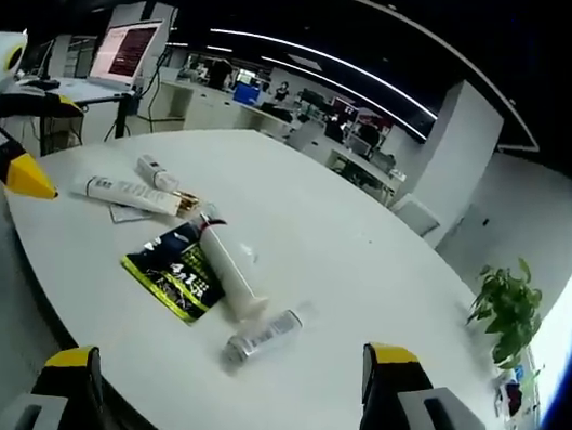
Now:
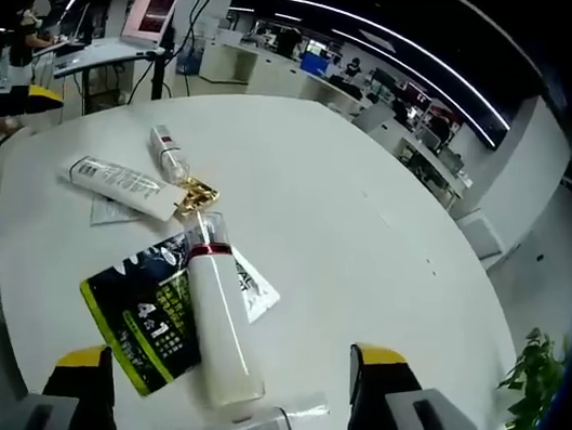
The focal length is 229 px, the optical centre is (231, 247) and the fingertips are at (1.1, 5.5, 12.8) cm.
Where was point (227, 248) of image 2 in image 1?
[224, 222]
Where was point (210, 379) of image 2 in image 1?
[235, 300]
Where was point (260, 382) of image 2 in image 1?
[268, 292]
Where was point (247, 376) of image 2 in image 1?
[257, 289]
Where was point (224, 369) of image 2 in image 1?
[243, 288]
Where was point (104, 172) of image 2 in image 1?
[119, 185]
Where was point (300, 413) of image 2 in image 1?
[301, 313]
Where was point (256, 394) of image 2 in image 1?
[267, 297]
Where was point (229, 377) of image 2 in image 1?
[248, 291]
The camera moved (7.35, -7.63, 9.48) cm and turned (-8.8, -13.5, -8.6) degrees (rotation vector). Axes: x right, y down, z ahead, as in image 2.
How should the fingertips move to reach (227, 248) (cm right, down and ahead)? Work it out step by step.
Same point in image 1: (224, 222)
Lens distortion: small
Corrected for the turn = (224, 222) rotated by (8.8, 13.5, 8.6) degrees = (286, 188)
Disparity in y = 188 − 248 = -60 px
Pixels from centre = 188 − 247 = -59 px
Depth = (focal length × move down − pixels from centre × move ahead) ÷ disparity = (229 × (-7.63) − (-59) × 9.48) ÷ (-60) = (-1747.27 − (-559.32)) ÷ (-60) = -1187.95 ÷ (-60) = 19.8 cm
Right of the camera = (x − centre x) × depth ÷ focal length = (227 − 231) × 19.8 ÷ 229 = -0.3 cm
Down from the camera = (y − centre y) × depth ÷ focal length = (248 − 247) × 19.8 ÷ 229 = 0.1 cm
Offset = (right, down, depth) − fingertips = (-0.3, 0.1, 19.8) − (1.1, 5.5, 12.8) = (-1.4, -5.4, 7.0) cm
Between the fingers? no
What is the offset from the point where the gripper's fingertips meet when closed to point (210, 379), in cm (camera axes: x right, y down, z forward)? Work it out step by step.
Same point in image 1: (235, 300)
Lens distortion: too large to triangulate
Depth ≈ 14.8 cm
Right of the camera ≈ -1.5 cm
Down from the camera ≈ 9.7 cm
Offset = (right, down, depth) − fingertips = (-1.5, 9.7, 14.8) − (1.1, 5.5, 12.8) = (-2.6, 4.2, 2.0) cm
Between the fingers? no
